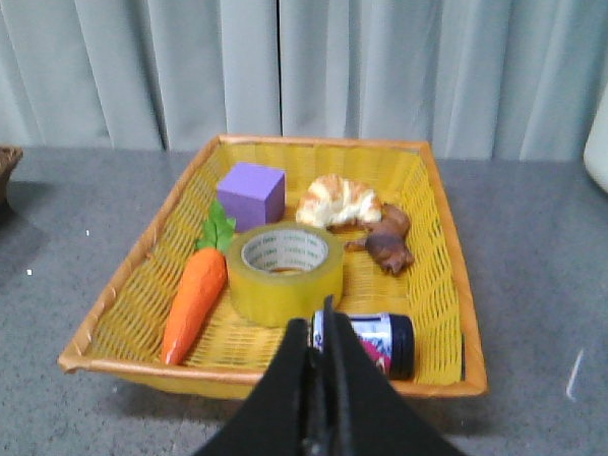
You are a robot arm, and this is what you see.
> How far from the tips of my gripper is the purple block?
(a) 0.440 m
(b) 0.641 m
(a) 0.440 m
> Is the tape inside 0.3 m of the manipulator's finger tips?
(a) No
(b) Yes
(a) No
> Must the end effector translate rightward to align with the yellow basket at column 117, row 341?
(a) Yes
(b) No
(b) No
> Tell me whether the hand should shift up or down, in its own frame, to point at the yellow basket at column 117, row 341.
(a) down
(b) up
(a) down
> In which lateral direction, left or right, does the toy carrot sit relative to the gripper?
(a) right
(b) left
(b) left
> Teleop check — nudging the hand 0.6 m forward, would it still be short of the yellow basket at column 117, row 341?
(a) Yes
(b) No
(b) No
